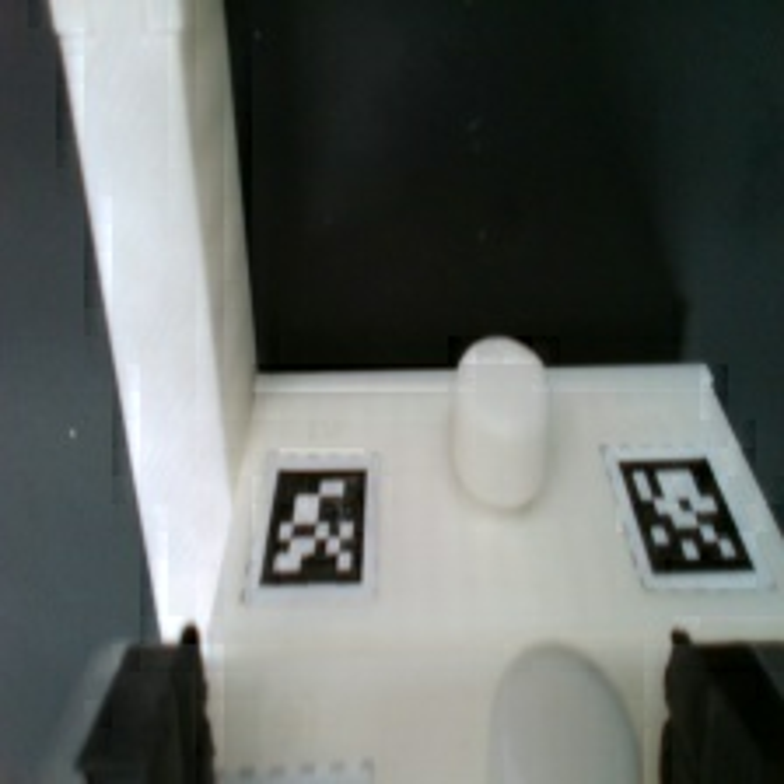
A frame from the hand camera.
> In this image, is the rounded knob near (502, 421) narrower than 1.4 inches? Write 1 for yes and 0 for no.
1
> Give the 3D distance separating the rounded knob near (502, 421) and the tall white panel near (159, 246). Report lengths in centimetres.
~6.8 centimetres.
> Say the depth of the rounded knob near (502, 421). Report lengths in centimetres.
~11.2 centimetres.
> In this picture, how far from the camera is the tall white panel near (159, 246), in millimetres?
~99 millimetres.
